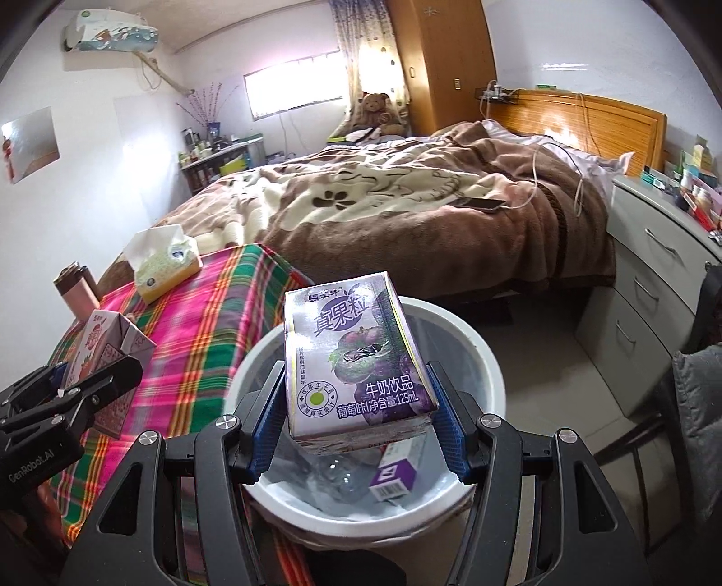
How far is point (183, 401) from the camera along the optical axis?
0.766 ft

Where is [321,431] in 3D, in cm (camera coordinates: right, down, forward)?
(-1.0, 4.2, 8.1)

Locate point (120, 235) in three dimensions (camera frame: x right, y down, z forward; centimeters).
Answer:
(-152.7, -42.3, 130.8)

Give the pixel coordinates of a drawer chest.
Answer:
[654,280]

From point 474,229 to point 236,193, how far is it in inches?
42.33

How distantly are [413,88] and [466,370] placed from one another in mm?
2428

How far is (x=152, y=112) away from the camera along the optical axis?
4.769 feet

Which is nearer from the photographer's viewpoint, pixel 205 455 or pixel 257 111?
pixel 205 455

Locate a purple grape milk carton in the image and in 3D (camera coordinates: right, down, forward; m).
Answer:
(357, 356), at (0.001, 0.021, 0.099)

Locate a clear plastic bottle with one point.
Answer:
(339, 478)

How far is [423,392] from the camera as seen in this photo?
8.7 cm

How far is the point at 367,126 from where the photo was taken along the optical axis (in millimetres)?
2130

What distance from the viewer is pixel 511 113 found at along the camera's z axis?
1.222 metres

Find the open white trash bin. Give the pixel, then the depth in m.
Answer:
[490, 361], 0.210 m

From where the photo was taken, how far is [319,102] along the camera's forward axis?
212.4 cm

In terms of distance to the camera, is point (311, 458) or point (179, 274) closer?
point (311, 458)

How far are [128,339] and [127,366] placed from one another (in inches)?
0.71

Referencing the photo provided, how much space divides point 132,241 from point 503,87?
76.67 inches

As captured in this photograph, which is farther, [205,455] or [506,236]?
[506,236]

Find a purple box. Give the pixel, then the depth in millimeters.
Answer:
[395, 473], 212 millimeters

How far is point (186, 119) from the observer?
193.3cm

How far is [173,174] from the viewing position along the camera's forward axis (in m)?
1.868
